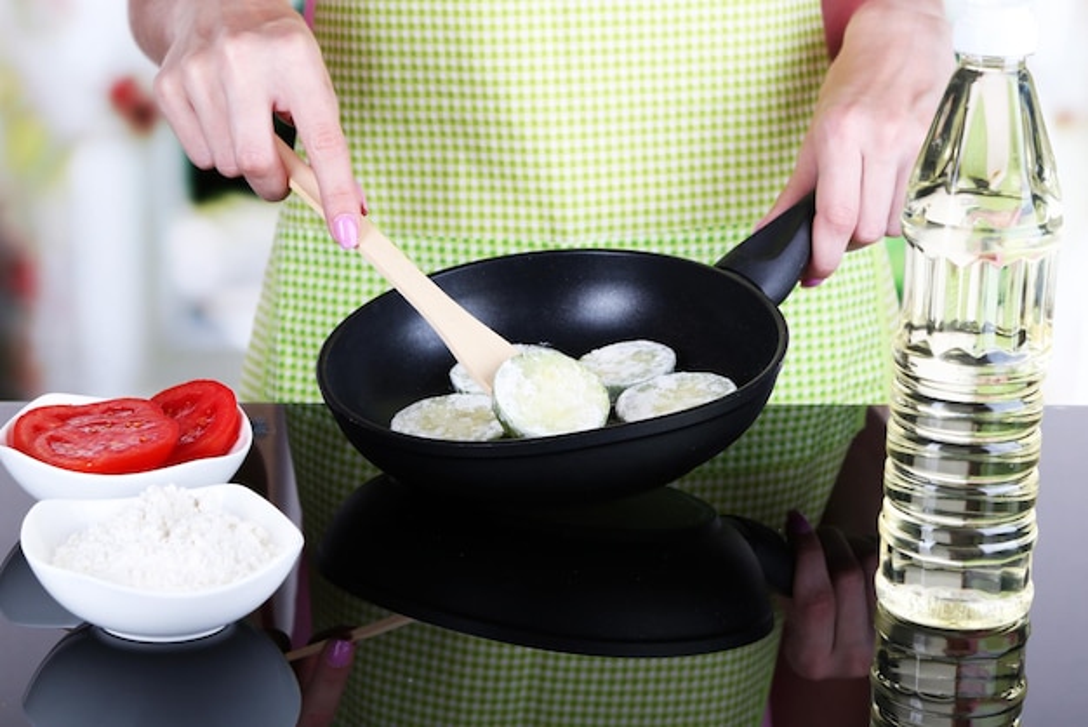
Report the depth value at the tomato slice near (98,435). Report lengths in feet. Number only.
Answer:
4.2
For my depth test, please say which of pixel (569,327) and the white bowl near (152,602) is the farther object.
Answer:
pixel (569,327)
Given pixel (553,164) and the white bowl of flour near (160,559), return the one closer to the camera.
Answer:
white bowl of flour near (160,559)
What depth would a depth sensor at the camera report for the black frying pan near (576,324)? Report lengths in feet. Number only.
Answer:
4.8
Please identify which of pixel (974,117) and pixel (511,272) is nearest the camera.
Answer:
pixel (974,117)
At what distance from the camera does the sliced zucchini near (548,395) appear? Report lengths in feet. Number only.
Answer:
4.2
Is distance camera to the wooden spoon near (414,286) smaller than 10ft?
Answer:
Yes
